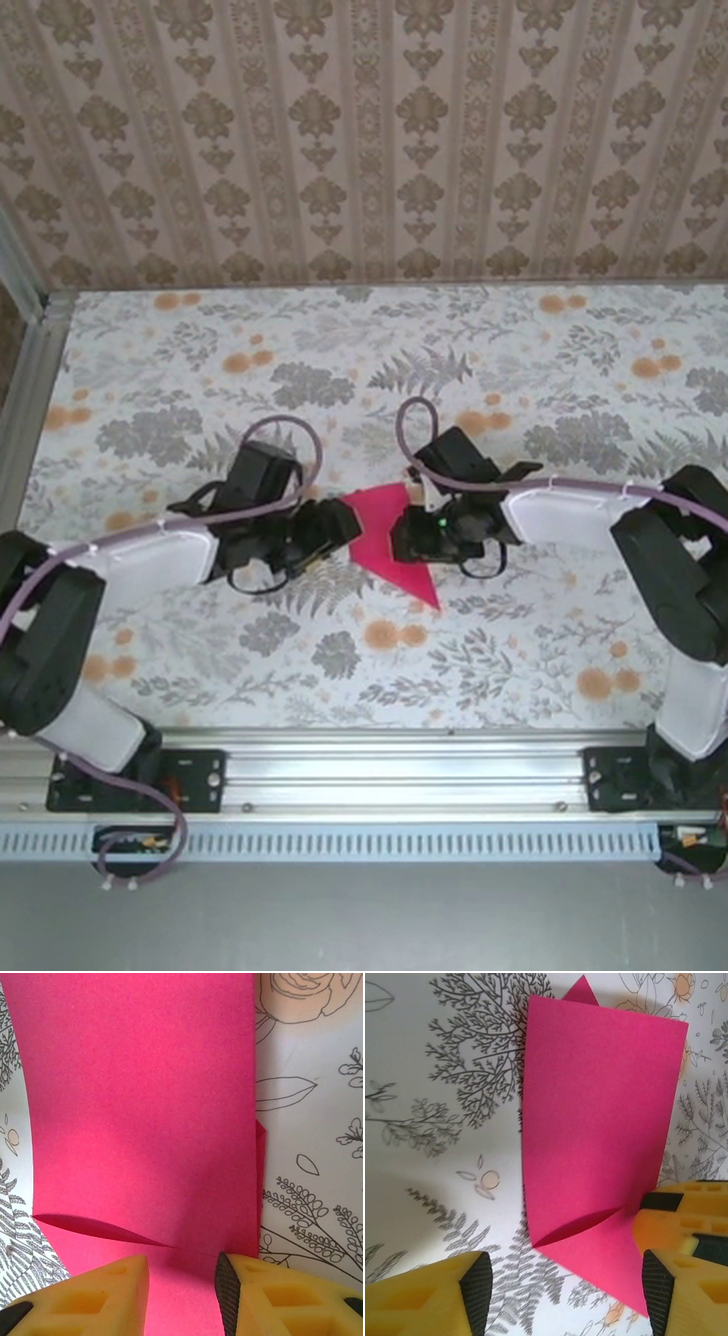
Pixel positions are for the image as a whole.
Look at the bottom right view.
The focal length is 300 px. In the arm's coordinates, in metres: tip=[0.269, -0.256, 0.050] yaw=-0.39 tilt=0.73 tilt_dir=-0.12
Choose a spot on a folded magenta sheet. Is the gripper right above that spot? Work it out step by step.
Folded magenta sheet: pixel (596, 1109)
Going straight down, the gripper lands at: (508, 1222)
Error right in the image ~ 0.044 m
Error up in the image ~ 0.042 m
Image right, in the arm's axes = (cos(yaw), sin(yaw)) = (cos(-0.39), sin(-0.39)) = (0.925, -0.380)
Image up, in the arm's axes = (-sin(yaw), cos(yaw)) = (0.380, 0.925)
Move = error right * image right + error up * image up = 0.044 * (0.925, -0.380) + 0.042 * (0.380, 0.925) = (0.057, 0.022) m
Goal = tip + move = (0.269, -0.256) + (0.057, 0.022) = (0.326, -0.234) m
Length of the move = sqrt(0.057**2 + 0.022**2) = 0.061 m
Lined up (within 0.02 m)? 0.061 >= 0.02, so no
